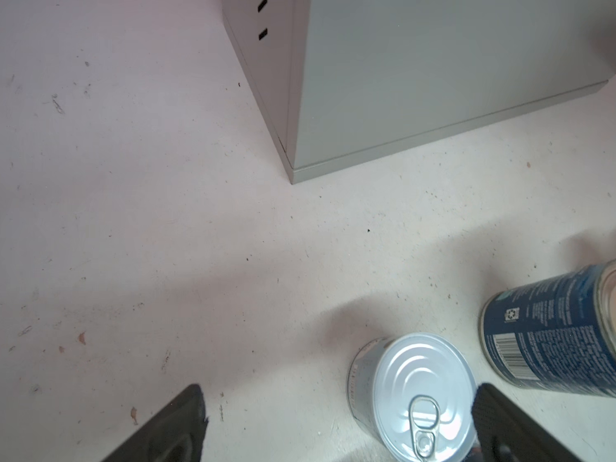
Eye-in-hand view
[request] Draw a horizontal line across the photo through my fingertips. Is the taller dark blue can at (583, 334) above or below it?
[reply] Above
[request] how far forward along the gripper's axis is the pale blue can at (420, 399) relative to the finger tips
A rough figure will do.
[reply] 55 millimetres
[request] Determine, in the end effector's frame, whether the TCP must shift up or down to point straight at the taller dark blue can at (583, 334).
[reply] Down
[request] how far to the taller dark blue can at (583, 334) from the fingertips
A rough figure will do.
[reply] 175 millimetres
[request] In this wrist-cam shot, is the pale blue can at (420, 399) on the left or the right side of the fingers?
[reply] Right
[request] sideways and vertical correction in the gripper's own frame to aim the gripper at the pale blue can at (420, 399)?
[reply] Right by 53 millimetres / down by 75 millimetres
